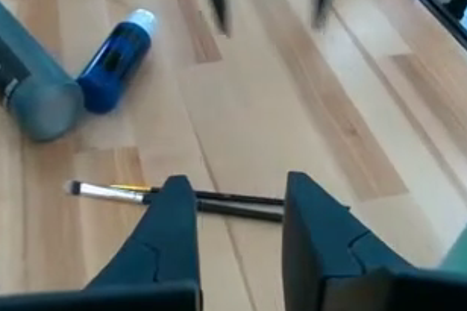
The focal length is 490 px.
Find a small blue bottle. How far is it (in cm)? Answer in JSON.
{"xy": [108, 73], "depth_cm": 35.4}
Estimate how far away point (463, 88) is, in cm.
41.0
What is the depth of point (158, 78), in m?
0.394
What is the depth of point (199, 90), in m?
0.388
